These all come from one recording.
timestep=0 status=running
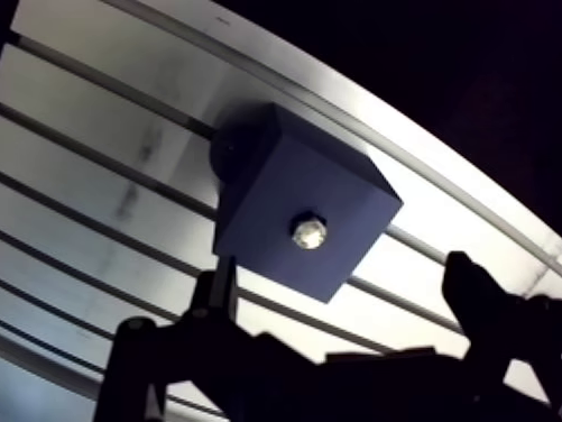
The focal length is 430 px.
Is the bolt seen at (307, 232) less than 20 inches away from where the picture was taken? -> Yes.
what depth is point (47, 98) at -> Around 9.7 inches.
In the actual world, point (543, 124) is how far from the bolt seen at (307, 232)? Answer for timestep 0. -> Around 8.3 inches.
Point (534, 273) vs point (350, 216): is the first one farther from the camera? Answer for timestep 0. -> Yes.
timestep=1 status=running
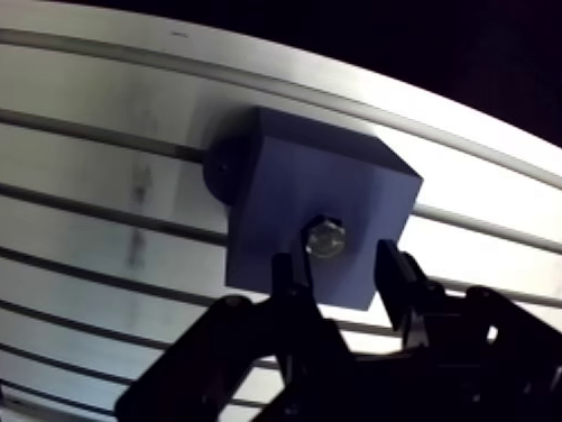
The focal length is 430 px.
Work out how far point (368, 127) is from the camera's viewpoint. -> Around 9.7 inches.
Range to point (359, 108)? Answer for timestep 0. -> Around 10.5 inches.
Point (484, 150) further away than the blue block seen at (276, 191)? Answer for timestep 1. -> Yes.
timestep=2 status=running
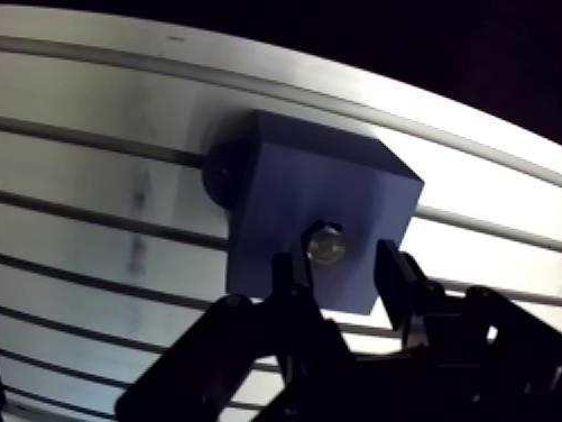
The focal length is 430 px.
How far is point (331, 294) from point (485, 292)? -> Around 3.2 inches.
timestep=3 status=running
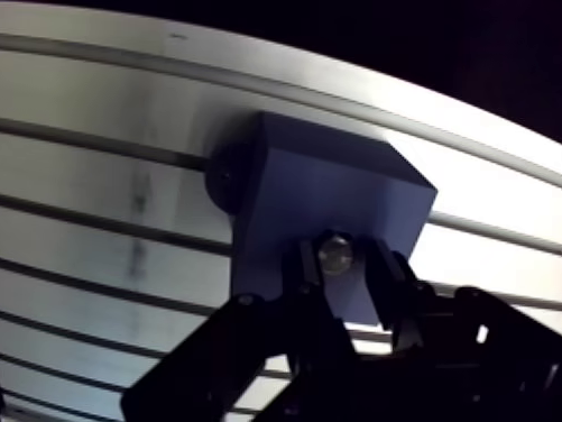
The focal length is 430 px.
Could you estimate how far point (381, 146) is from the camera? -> Around 8.7 inches.
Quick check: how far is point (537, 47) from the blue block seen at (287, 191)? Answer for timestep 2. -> Around 7.8 inches.
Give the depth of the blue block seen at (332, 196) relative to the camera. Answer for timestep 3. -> Around 6.8 inches.
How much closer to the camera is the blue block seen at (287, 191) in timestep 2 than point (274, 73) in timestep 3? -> 1.7 inches.
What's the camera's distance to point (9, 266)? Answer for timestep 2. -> Around 10.3 inches.
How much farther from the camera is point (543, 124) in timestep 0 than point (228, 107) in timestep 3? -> 2.2 inches.
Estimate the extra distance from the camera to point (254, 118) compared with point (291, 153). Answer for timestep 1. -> Around 2.2 inches.
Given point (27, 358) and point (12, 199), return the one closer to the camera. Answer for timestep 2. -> Point (12, 199).
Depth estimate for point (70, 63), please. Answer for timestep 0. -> Around 9.6 inches.
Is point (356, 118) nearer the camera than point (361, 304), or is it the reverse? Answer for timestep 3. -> Point (361, 304).
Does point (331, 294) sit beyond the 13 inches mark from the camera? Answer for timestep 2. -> No.
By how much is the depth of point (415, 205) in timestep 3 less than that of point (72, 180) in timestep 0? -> 3.8 inches.
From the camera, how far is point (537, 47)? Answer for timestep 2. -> Around 9.0 inches.
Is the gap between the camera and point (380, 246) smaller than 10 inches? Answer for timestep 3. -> Yes.
